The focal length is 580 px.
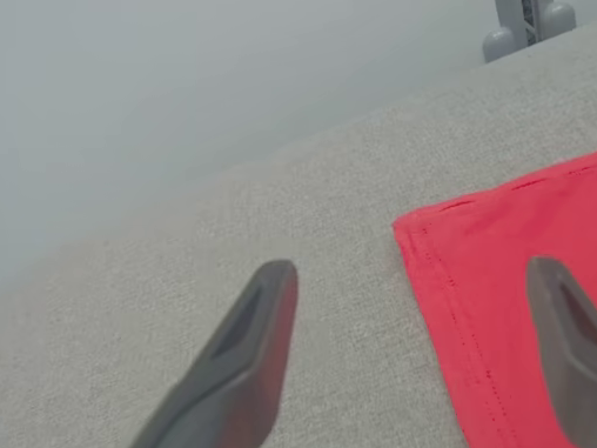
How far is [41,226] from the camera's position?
29.92 inches

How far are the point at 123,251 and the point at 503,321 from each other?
259 millimetres

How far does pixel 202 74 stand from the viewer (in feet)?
2.094

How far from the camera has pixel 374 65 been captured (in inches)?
24.95

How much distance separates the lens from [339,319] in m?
0.267

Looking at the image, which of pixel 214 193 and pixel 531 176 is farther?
pixel 214 193

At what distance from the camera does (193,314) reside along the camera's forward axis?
0.318m

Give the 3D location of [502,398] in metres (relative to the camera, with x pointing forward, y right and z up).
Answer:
(0.199, 0.074, -0.064)

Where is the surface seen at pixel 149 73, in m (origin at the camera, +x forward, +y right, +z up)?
(0.635, -0.148, 0.154)

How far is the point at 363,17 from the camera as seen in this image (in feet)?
1.969

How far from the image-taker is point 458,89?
1.214ft

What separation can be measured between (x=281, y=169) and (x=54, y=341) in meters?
0.165

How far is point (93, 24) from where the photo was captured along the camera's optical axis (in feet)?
1.971

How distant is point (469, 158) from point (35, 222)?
598mm

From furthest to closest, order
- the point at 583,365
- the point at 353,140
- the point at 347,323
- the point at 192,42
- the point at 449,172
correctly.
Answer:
the point at 192,42 → the point at 353,140 → the point at 449,172 → the point at 347,323 → the point at 583,365

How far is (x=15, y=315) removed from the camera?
40.2 cm

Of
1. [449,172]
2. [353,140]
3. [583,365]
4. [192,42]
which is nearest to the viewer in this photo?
[583,365]

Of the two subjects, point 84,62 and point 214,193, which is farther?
point 84,62

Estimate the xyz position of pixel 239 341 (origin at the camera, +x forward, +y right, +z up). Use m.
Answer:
(0.088, -0.008, -0.017)

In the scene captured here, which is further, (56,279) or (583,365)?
(56,279)

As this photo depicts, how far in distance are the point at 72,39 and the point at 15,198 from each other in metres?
0.216

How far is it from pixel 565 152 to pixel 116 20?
472mm

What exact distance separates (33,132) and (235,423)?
0.664 m
